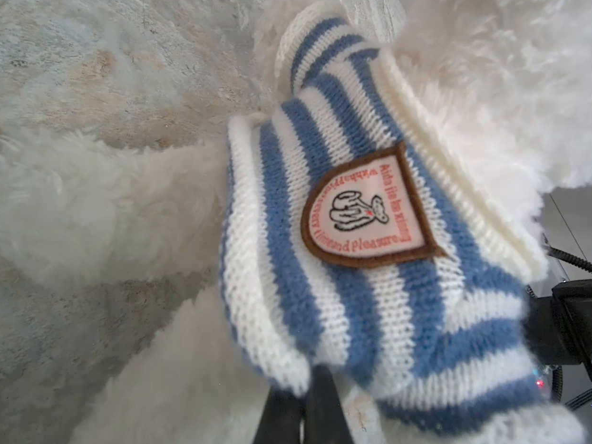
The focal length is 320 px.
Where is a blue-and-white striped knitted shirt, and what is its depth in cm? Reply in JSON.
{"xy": [417, 326], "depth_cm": 7.7}
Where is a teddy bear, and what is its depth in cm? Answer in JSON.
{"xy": [360, 209], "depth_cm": 8.8}
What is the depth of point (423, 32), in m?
0.11
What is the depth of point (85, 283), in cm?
16.2
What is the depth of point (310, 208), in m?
0.09
